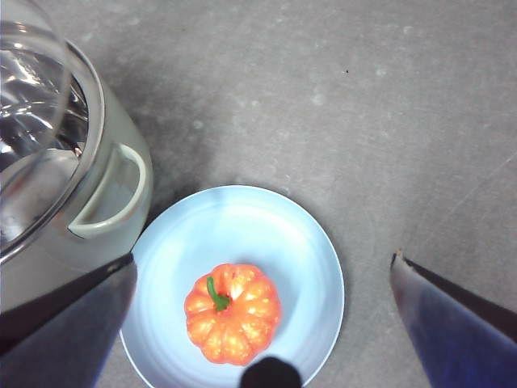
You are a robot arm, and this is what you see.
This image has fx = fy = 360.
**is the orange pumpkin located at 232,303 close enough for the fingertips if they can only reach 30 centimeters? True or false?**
True.

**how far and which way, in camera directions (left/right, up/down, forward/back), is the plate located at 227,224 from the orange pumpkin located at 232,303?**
Left: 1.2 centimeters; up: 5.5 centimeters; forward: 8.2 centimeters.

